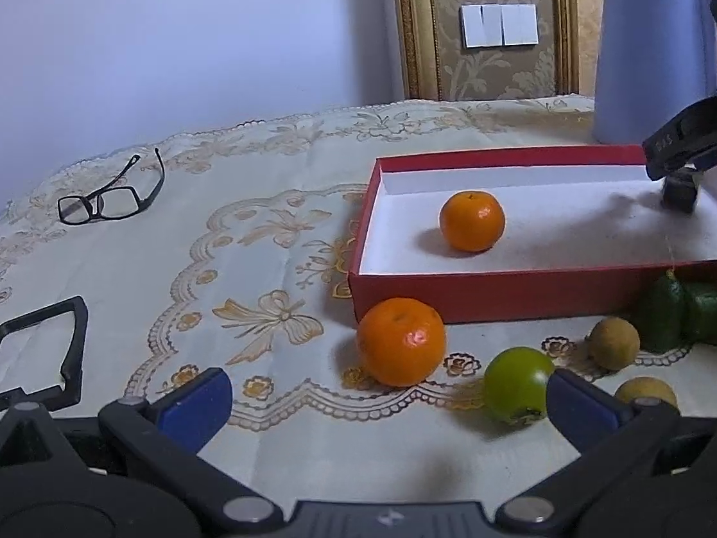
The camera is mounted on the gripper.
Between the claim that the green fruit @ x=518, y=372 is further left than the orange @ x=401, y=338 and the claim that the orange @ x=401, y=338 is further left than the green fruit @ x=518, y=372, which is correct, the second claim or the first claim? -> the second claim
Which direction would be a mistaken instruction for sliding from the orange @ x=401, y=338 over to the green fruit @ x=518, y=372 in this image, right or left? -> left
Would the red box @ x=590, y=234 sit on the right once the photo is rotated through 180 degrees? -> no
